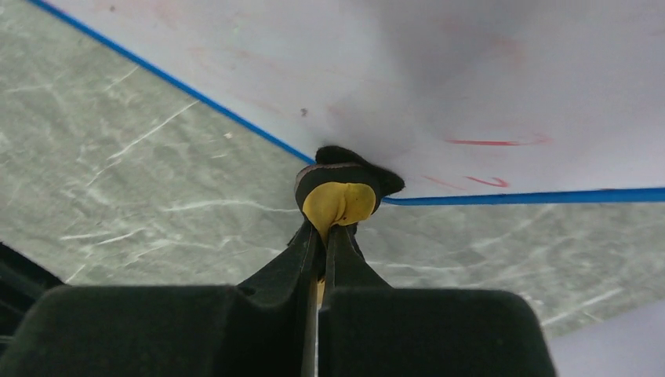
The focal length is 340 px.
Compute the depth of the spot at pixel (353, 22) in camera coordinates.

Measured from the camera, the spot at pixel (353, 22) is 133 mm away.

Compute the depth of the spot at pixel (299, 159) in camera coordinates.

Measured from the camera, the spot at pixel (299, 159) is 165 mm away.

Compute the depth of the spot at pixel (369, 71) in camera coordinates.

Measured from the camera, the spot at pixel (369, 71) is 145 mm away.

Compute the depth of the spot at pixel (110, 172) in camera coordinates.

Measured from the camera, the spot at pixel (110, 172) is 156 mm away.

